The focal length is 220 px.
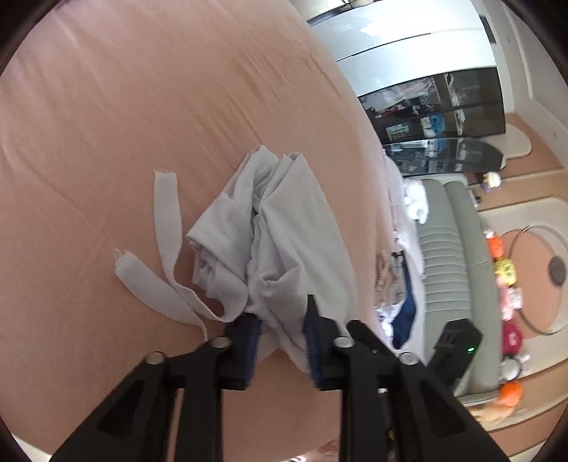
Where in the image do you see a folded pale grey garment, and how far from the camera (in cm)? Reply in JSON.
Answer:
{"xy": [284, 235], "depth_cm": 12.0}

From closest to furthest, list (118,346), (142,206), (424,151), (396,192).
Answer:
(118,346) < (142,206) < (396,192) < (424,151)

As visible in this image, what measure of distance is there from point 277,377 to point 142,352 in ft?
0.410

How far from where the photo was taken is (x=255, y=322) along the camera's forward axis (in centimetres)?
9.8

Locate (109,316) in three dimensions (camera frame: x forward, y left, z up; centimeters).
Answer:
(8.6, 9.2, -4.0)

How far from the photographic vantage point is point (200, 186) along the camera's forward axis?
149 millimetres

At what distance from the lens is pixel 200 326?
127mm

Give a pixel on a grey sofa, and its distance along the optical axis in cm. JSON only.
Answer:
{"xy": [458, 256], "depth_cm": 91.8}

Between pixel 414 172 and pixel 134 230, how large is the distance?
2.223 metres

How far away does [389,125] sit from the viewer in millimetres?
1513

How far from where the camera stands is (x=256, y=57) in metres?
0.238

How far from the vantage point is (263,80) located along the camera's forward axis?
0.241m

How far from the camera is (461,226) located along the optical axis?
997 millimetres

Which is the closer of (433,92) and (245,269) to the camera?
(245,269)

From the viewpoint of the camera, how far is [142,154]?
11.4 centimetres

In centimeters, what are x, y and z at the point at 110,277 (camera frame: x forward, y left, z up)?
(9.1, 9.2, -1.9)

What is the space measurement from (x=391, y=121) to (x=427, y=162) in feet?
1.807

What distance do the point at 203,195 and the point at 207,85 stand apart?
11.8 cm

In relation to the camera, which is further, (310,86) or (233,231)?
(310,86)

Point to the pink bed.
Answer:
[107, 124]
